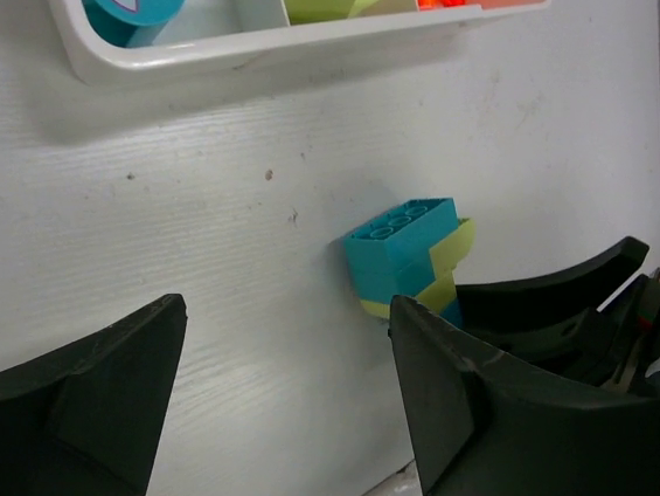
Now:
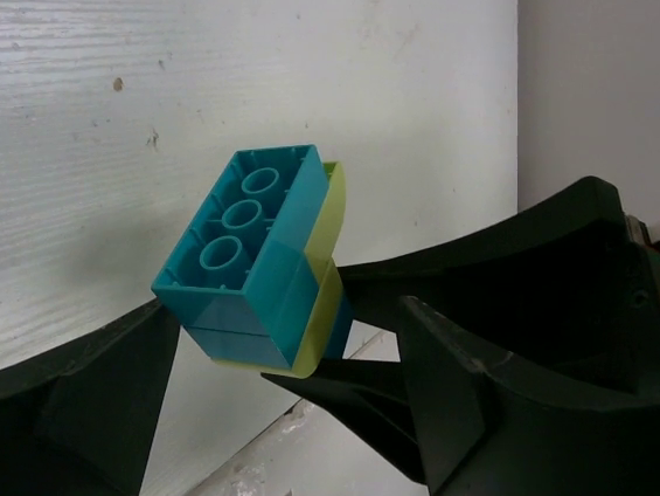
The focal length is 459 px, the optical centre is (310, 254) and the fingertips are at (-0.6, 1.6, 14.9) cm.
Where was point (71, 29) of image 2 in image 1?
[238, 136]
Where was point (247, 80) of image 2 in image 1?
[373, 162]
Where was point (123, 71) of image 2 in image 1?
[273, 164]
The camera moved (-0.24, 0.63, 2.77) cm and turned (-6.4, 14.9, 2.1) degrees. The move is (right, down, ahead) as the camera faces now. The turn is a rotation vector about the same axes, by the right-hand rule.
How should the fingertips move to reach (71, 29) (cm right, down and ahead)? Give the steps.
Same point in image 1: (238, 136)
Lens distortion: small
Corrected for the turn = (238, 136) rotated by (6.4, -14.9, -2.1) degrees = (96, 72)
Shift in y = 72 - 29 = 43 px
Pixels from centre = 72 - 254 = -182 px
Depth = (focal length * move down - pixels from centre * move ahead) / shift = (459 * 0.63 - (-182) * 2.77) / 43 = (289.17 - (-504.14)) / 43 = 793.31 / 43 = 18.4 cm
Right of the camera = (x - centre x) * depth / focal length = (71 - 310) * 18.4 / 459 = -9.6 cm
Down from the camera = (y - centre y) * depth / focal length = (29 - 254) * 18.4 / 459 = -9.0 cm
Offset = (right, down, depth) - fingertips = (-9.6, -9.0, 18.4) - (-0.6, 1.6, 14.9) = (-9.0, -10.6, 3.5) cm
Between the fingers? no
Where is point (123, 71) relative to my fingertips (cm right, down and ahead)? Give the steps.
Same point in image 1: (273, 164)
Lens distortion: small
Corrected for the turn = (273, 164) rotated by (6.4, -14.9, -2.1) degrees = (140, 106)
Shift in y = 106 - 71 = 35 px
Pixels from centre = 106 - 254 = -148 px
Depth = (focal length * move down - pixels from centre * move ahead) / shift = (459 * 0.63 - (-148) * 2.77) / 35 = (289.17 - (-409.96)) / 35 = 699.13 / 35 = 20.0 cm
Right of the camera ≈ -8.3 cm
Down from the camera ≈ -8.0 cm
Offset = (right, down, depth) - fingertips = (-8.3, -8.0, 20.0) - (-0.6, 1.6, 14.9) = (-7.7, -9.6, 5.1) cm
Between the fingers? no
